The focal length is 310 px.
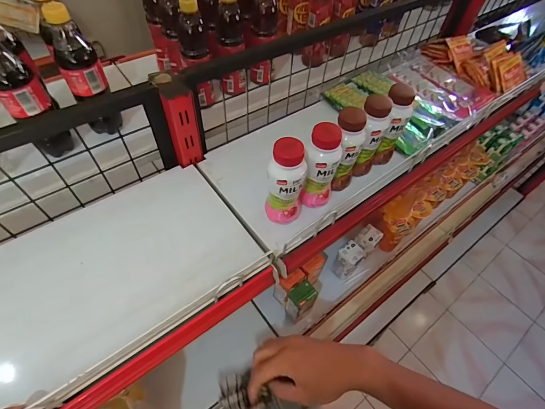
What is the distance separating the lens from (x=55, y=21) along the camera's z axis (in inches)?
16.82

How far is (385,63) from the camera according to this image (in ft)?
2.487

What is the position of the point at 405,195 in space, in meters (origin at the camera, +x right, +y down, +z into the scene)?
(0.291, -0.020, 0.682)

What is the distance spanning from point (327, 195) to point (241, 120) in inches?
10.38

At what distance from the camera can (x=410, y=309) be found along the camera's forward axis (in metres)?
1.453

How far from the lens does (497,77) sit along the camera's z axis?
2.259ft

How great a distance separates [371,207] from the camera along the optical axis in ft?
1.868

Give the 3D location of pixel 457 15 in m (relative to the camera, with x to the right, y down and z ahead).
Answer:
(0.496, -0.504, 0.833)

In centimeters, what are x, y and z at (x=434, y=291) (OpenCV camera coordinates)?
(79.5, 42.7, 152.4)

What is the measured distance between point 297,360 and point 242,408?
0.300ft

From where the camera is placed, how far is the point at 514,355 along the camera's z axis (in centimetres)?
146.2

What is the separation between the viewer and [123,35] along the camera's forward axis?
2.221 metres

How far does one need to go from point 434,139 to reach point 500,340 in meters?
1.404

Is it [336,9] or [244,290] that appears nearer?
[244,290]

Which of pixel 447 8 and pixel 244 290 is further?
pixel 447 8

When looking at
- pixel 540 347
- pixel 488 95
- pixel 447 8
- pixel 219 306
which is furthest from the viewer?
pixel 540 347

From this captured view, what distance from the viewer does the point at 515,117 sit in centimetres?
100.8

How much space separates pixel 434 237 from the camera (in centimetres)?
123.7

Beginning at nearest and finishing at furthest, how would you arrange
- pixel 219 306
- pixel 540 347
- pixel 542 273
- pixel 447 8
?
pixel 219 306 < pixel 447 8 < pixel 540 347 < pixel 542 273

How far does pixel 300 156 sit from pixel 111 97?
0.269m

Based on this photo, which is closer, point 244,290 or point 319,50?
point 244,290

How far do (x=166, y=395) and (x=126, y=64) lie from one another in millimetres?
713

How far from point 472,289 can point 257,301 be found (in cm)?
136.5
